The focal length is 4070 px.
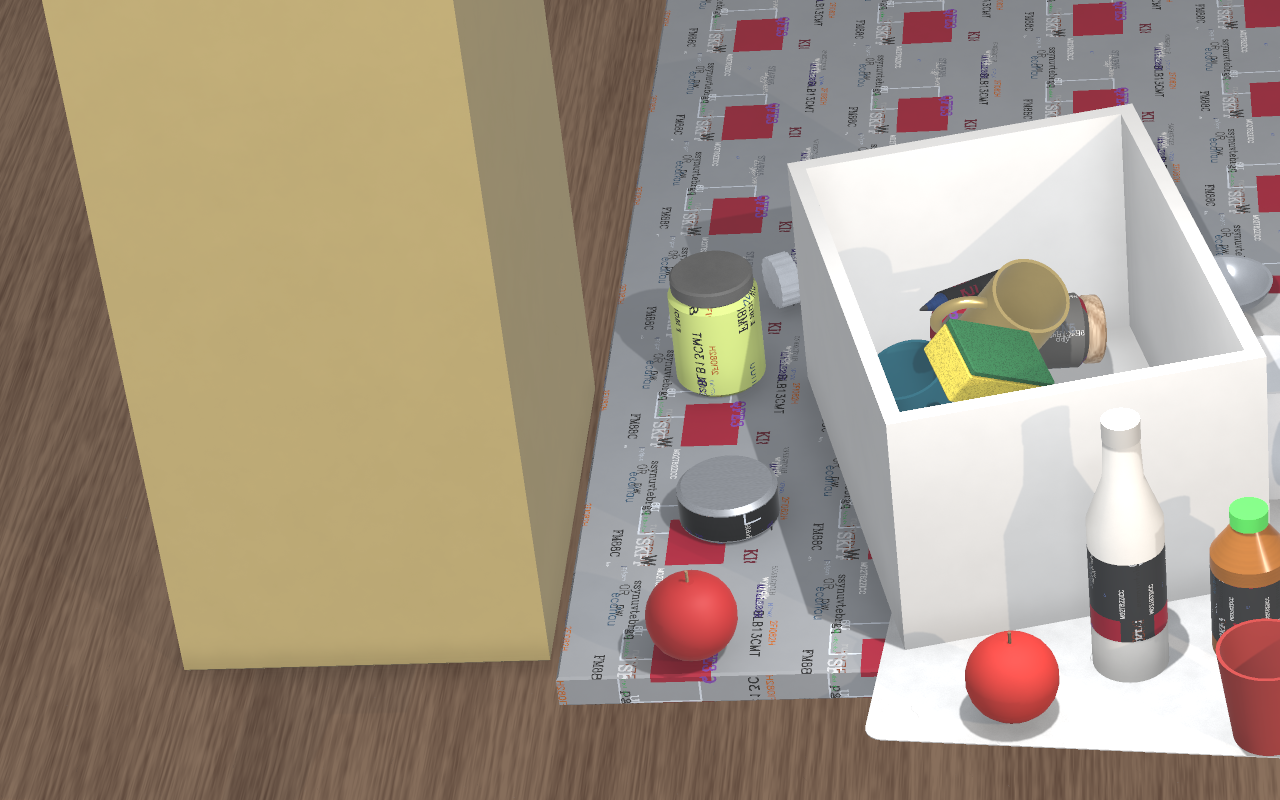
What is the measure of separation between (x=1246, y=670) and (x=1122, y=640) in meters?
0.102

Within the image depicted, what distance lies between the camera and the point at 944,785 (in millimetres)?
4361

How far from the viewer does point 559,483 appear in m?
4.719

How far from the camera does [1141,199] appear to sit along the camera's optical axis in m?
3.434

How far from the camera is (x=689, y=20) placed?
411.5 centimetres

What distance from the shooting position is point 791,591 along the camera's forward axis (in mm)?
3321

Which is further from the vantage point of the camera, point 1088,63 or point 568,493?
point 568,493

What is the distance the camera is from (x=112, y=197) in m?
4.294

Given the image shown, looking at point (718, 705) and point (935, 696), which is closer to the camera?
point (935, 696)

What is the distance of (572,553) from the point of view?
15.653ft

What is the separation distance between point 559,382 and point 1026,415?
166.0 centimetres

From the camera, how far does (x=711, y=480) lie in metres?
3.400

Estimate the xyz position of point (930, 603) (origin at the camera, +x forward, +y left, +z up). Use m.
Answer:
(3.220, -0.230, -0.161)

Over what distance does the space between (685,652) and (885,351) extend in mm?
342

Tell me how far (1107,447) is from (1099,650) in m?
0.189

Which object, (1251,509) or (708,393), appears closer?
(1251,509)

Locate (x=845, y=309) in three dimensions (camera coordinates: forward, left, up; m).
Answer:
(3.254, -0.164, 0.072)

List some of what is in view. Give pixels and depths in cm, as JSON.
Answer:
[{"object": "can", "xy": [728, 499], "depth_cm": 337.5}, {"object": "bottle", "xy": [1244, 568], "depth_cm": 312.7}]
